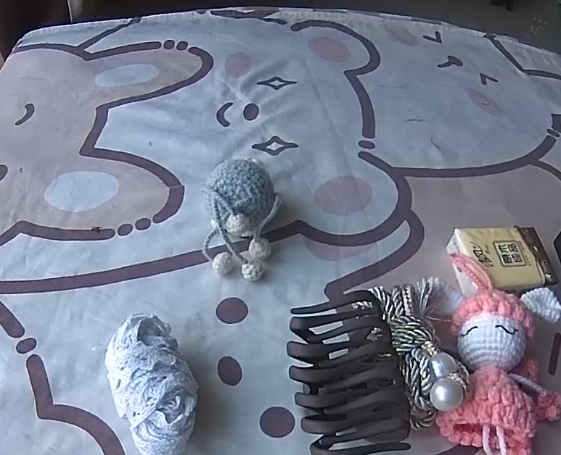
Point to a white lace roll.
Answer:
[151, 386]

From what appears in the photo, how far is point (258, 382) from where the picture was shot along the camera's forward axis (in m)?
0.331

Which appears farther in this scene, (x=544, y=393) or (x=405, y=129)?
(x=405, y=129)

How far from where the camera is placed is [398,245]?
410mm

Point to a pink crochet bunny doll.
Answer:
[495, 364]

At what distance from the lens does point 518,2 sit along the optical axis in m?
1.206

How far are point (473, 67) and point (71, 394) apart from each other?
55.2cm

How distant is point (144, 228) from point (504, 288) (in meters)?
0.271

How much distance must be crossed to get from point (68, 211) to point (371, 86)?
12.71 inches

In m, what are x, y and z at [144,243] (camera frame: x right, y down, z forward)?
(-0.101, 0.010, 0.396)

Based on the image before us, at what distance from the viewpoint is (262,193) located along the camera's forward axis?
37.6 centimetres

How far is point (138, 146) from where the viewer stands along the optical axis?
18.39 inches

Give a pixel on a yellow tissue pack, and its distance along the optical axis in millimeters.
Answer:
(502, 254), 382 millimeters

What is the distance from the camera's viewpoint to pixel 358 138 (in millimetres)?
489

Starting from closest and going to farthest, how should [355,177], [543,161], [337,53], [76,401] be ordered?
[76,401] < [355,177] < [543,161] < [337,53]

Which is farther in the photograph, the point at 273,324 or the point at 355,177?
the point at 355,177

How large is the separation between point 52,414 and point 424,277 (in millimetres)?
278

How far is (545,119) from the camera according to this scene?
556 mm

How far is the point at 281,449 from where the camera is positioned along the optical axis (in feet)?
0.995

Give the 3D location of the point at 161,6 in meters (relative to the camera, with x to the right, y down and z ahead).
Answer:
(-0.223, -0.445, 0.989)
